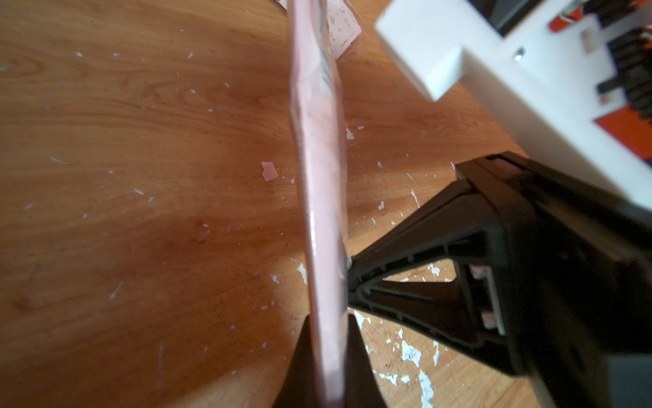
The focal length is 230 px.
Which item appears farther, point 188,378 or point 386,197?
point 386,197

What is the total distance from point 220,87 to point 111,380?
0.606 feet

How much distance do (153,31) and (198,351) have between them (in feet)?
0.701

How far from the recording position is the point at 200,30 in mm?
193

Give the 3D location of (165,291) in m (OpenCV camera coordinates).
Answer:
(-0.094, 0.051, 0.131)

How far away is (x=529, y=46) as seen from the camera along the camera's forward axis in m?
0.062

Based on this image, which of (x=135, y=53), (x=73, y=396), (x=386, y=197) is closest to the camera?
(x=73, y=396)

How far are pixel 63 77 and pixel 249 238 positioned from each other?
5.68 inches

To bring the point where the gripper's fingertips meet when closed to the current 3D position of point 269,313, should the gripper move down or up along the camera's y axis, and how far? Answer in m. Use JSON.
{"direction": "down", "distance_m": 0.023}

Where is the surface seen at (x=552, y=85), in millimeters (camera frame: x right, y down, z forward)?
(59, -28, 60)

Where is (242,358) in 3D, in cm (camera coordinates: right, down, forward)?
(-5.3, 9.2, 13.8)

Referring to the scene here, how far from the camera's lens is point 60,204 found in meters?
0.122

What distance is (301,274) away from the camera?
17.1 centimetres

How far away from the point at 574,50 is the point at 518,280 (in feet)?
0.231

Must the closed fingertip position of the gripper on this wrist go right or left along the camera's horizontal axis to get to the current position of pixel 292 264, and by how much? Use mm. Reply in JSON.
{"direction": "left", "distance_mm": 28}

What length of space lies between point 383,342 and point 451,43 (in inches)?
7.61

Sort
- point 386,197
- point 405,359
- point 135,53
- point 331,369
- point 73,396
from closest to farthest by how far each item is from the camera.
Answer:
1. point 331,369
2. point 73,396
3. point 135,53
4. point 405,359
5. point 386,197

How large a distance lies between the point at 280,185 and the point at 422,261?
0.122m

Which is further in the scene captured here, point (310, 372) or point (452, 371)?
point (452, 371)

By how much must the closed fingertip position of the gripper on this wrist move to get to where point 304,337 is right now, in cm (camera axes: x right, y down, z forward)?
(-0.9, -0.5, -1.5)

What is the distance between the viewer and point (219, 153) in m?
0.170

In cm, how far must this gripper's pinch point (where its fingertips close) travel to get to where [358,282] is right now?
3.1

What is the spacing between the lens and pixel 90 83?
0.473ft

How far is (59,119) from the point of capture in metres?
0.132

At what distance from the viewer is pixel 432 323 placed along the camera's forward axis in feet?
0.365

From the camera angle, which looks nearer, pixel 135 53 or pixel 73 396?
pixel 73 396

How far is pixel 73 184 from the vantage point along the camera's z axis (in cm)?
12.6
